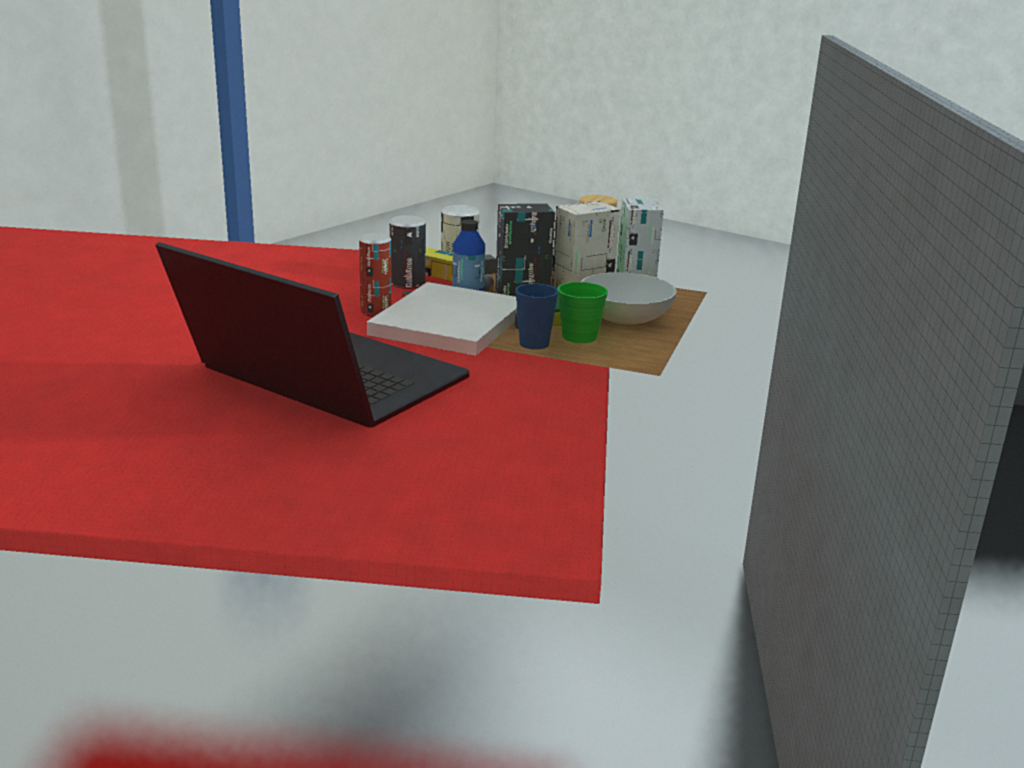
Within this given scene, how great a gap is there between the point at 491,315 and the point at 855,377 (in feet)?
1.937

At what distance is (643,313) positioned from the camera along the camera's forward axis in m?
1.746

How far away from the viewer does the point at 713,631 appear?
2.126 meters

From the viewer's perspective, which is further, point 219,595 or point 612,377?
point 612,377

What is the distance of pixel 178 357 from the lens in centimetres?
159.4

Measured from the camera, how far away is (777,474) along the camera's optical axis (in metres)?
2.008

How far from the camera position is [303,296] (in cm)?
130.4

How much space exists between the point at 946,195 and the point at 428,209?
4080 mm

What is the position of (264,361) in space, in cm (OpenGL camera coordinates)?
(-34.2, 3.1, -145.3)

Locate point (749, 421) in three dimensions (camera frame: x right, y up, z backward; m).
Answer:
(0.685, -0.108, -3.034)

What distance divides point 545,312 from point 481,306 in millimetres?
169

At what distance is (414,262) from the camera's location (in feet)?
6.240

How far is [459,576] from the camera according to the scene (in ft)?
3.644

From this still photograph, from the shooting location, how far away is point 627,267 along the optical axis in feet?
6.211

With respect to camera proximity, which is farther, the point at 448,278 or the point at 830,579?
the point at 448,278

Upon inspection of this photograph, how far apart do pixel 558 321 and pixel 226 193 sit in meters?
1.954

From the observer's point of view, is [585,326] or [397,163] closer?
[585,326]
